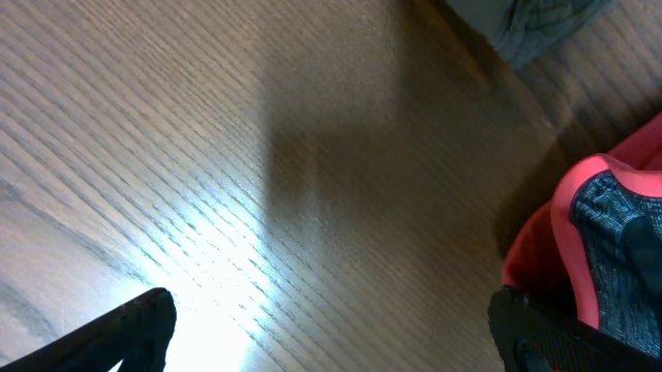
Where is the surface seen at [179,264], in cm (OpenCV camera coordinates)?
(-7.8, 3.9, 16.8)

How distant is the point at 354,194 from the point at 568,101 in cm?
12.3

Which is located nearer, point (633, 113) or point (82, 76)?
point (82, 76)

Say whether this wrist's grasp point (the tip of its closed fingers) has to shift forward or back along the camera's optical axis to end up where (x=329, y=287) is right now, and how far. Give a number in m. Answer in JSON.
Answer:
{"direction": "forward", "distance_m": 0.080}

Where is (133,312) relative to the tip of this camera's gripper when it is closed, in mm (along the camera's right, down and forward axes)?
(-45, -4, -18)

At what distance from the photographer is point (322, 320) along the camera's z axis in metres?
0.18

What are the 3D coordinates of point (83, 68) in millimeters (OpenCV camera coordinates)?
(-118, -55, 156)

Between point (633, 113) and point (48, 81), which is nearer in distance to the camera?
point (48, 81)

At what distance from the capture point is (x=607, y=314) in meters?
0.12

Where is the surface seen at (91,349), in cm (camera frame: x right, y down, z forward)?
(-4.6, 3.1, 6.3)

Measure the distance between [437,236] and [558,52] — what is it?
0.373ft

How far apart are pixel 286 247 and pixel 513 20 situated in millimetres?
144

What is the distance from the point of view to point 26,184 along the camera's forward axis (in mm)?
160

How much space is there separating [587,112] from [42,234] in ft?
0.93

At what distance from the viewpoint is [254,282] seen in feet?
0.56

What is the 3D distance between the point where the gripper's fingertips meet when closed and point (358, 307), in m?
0.09

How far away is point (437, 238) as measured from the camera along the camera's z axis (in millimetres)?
177

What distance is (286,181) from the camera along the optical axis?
0.17 meters

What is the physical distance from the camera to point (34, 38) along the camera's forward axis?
0.15 metres

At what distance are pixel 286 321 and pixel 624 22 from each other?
0.23 metres

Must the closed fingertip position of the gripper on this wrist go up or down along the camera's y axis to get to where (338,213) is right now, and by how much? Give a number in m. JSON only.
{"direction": "up", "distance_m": 0.020}

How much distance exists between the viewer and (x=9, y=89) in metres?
0.15

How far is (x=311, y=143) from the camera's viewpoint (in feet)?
0.55

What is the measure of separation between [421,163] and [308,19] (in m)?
0.09
